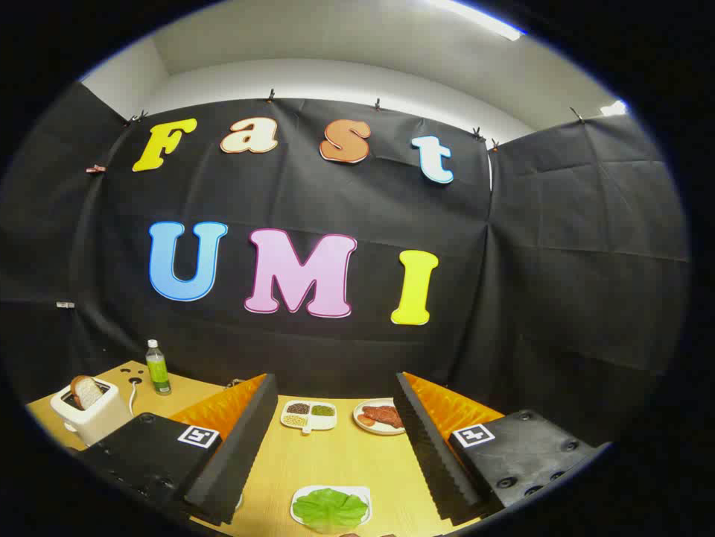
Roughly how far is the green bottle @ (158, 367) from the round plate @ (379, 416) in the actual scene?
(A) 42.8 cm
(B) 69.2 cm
B
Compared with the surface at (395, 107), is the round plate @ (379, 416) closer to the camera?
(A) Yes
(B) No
A
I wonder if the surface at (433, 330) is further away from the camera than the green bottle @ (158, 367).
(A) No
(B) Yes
B
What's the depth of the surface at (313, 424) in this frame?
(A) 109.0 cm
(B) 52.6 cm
B
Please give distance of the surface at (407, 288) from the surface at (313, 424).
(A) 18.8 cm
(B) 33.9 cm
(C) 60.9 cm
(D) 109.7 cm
C
